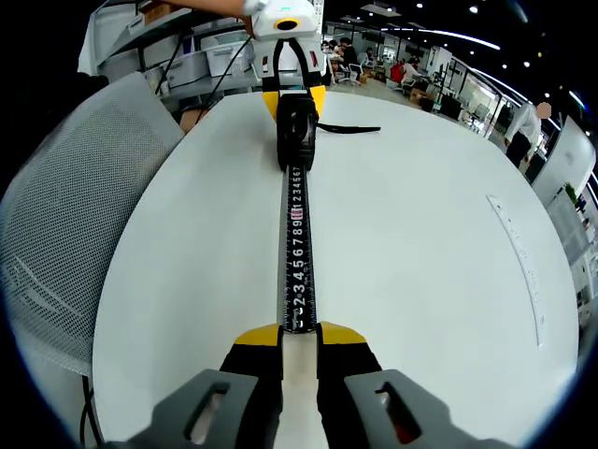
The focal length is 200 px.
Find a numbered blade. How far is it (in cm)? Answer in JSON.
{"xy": [300, 320], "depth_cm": 12.5}
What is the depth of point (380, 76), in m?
3.855
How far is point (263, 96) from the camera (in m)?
0.210
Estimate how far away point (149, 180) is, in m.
0.247
